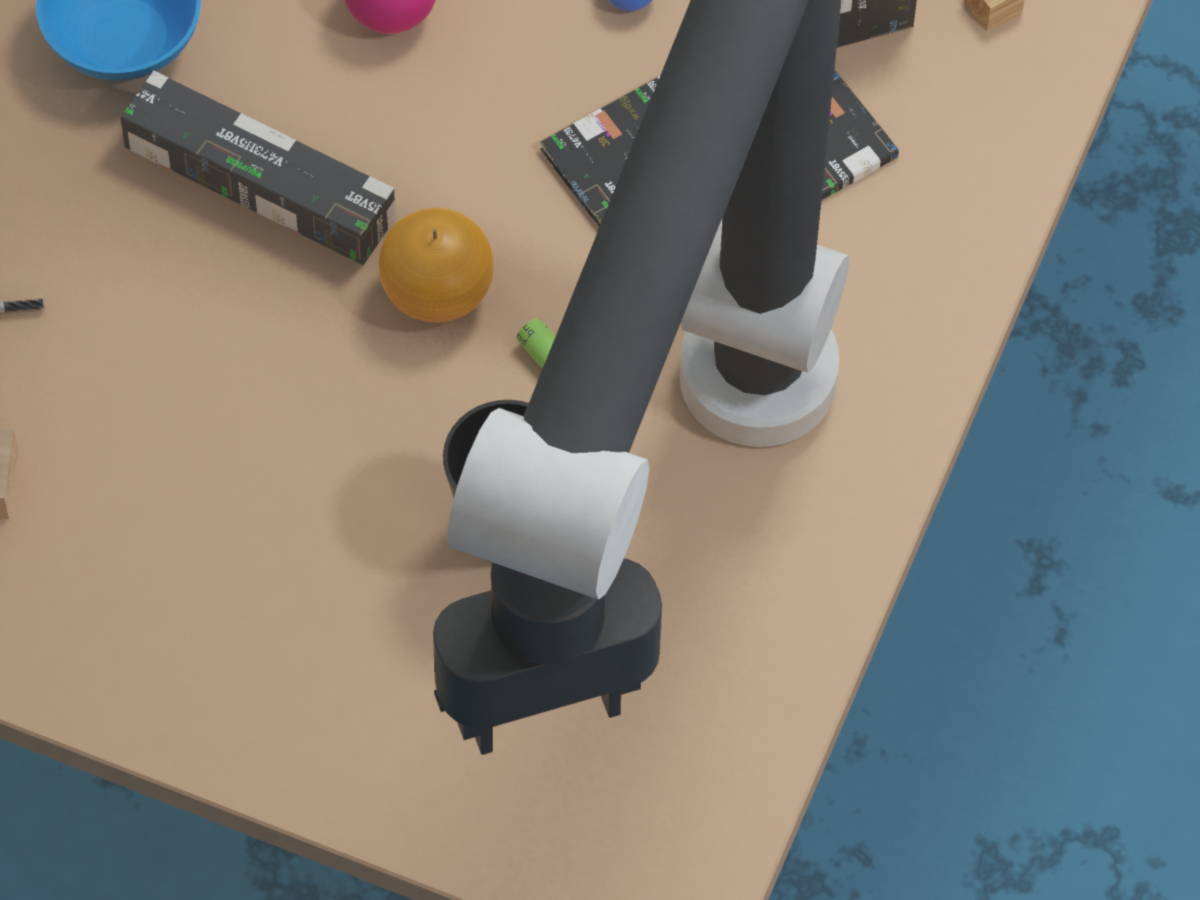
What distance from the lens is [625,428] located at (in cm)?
249.2

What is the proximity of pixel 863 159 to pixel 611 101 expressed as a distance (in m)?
0.180

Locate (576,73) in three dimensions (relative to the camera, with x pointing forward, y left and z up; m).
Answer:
(3.186, 0.016, 0.260)

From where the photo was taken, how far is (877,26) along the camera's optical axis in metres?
3.189

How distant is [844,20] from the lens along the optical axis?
316.8cm

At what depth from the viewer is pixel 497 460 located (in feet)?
8.104

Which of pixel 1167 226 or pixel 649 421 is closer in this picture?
pixel 649 421

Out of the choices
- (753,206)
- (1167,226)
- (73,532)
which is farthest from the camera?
(1167,226)

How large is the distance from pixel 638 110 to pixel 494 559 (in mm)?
730

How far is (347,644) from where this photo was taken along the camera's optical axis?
9.773 ft

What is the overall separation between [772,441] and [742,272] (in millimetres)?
179

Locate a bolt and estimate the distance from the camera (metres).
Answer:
(22, 305), 3.086 metres

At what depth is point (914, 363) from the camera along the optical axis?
3.080 m

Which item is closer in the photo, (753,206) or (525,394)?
(753,206)

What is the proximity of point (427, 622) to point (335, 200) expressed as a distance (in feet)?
0.998

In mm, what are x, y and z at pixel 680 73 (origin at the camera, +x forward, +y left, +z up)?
(2521, -44, 206)

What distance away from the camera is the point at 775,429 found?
119.11 inches

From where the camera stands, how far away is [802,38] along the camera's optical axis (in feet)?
8.714
